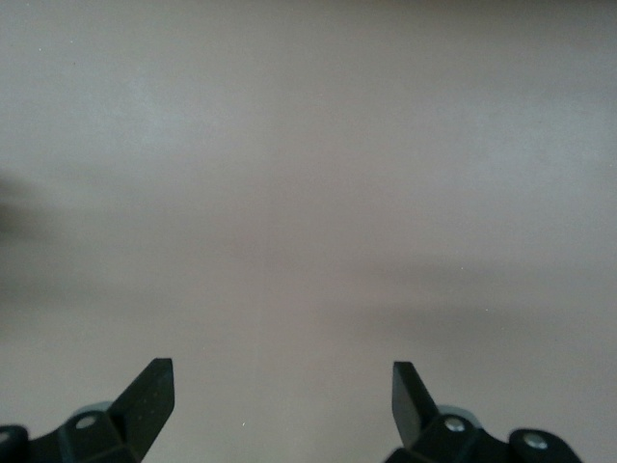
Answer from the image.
The depth at the spot at column 333, row 127 is 21 inches.
The depth of the spot at column 535, row 91 is 21 inches.
The depth of the spot at column 566, row 96 is 21 inches.
Between the spot at column 535, row 91 and the spot at column 566, row 96, the distance is 2 inches.
